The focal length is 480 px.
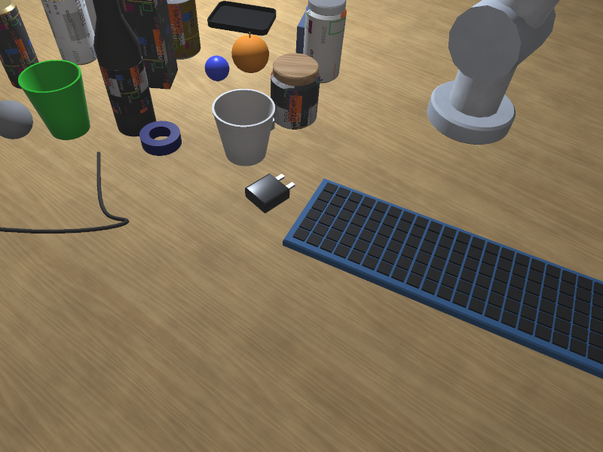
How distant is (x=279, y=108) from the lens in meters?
0.747

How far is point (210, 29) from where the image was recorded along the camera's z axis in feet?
3.173

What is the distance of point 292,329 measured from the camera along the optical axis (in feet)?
1.784

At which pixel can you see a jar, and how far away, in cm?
[325, 35], 79.0 cm

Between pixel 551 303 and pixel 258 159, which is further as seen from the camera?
pixel 258 159

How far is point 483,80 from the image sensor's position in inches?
27.43

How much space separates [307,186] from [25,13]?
736mm

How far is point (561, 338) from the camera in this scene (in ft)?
1.757

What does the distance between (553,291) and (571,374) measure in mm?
99

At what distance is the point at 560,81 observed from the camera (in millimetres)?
911

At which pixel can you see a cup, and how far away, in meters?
[244, 111], 0.719 meters

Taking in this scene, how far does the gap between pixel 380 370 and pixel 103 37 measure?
1.780ft

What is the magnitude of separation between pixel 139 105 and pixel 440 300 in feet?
1.655

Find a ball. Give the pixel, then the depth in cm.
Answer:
(14,120), 68.9 cm

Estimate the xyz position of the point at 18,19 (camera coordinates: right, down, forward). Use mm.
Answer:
(-435, -317, 735)

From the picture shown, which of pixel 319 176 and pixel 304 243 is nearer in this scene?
pixel 304 243

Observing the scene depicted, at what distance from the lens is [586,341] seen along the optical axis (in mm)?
535

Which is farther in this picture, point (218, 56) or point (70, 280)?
point (218, 56)

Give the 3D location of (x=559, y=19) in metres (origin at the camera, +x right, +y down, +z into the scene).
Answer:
(0.581, -0.464, 1.077)

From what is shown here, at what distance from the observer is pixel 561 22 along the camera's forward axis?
1.071 m
